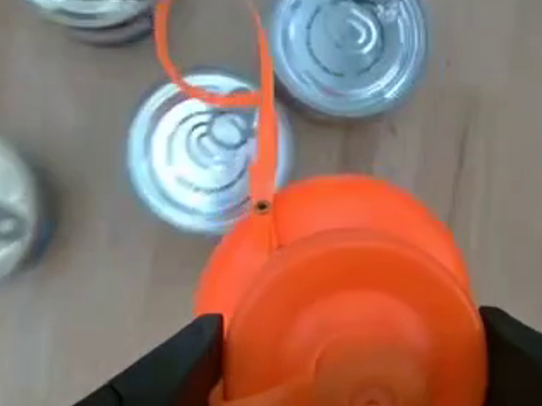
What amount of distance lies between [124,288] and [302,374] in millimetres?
242

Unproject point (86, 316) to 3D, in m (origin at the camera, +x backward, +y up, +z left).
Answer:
(-0.308, -0.063, 0.102)

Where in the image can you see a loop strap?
(264,134)

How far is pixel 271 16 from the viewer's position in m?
0.294

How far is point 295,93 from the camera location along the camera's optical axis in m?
0.288

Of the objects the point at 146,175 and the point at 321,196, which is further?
the point at 146,175

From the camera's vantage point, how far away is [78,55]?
1.032 feet

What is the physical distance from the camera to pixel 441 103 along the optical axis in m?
0.325

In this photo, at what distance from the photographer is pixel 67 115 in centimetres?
31.3

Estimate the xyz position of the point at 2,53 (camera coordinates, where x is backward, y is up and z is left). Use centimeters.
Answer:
(-31.2, 8.1, 14.7)

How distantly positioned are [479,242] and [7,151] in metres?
0.259

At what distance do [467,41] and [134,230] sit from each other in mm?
222

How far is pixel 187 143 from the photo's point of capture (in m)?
0.283

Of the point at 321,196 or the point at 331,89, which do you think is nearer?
the point at 321,196

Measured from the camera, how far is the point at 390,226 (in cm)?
10.4

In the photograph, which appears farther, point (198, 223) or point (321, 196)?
point (198, 223)

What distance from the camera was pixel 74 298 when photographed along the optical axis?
1.012 feet

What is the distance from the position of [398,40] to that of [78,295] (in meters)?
0.221
